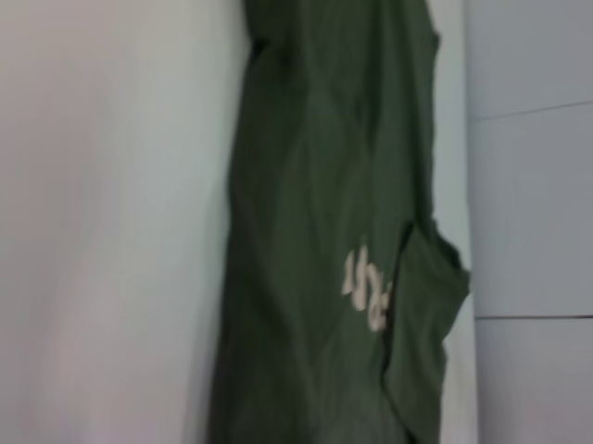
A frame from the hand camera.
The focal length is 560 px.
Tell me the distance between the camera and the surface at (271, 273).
24.0 cm
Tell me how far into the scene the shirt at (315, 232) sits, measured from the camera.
30.5 cm
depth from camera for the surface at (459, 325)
79.7 cm
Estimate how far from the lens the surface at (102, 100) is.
18.5 cm
